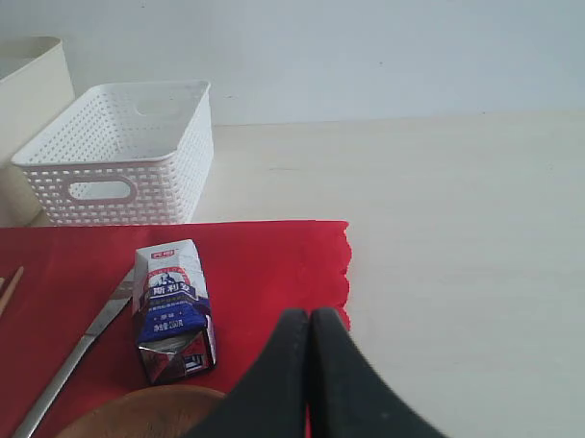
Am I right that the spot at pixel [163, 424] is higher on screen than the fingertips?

No.

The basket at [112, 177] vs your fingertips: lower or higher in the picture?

In the picture, the basket at [112, 177] appears higher than the fingertips.

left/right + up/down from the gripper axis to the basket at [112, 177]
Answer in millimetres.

You'd move 169 millimetres left and 45 millimetres down.

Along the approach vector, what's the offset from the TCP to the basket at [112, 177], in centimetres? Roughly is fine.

31 centimetres or so.

